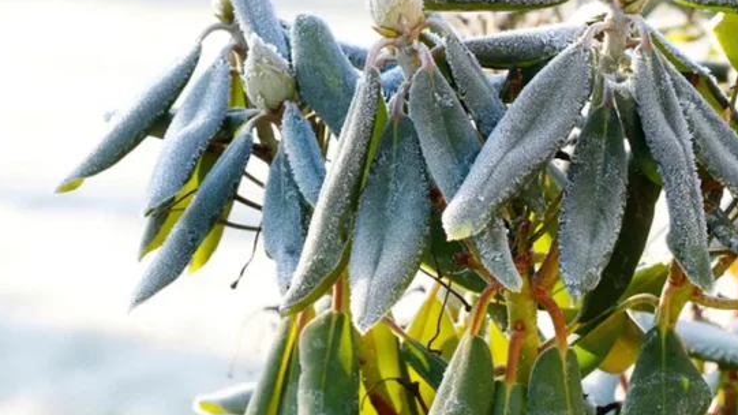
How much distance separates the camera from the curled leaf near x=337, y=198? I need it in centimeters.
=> Around 62.9 centimeters.
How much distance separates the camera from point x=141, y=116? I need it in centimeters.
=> Around 71.9 centimeters.
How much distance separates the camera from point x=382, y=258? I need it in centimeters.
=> Around 62.4 centimeters.
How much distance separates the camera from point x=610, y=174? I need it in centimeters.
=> Around 63.5 centimeters.
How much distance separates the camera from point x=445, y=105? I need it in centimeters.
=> Around 63.9 centimeters.
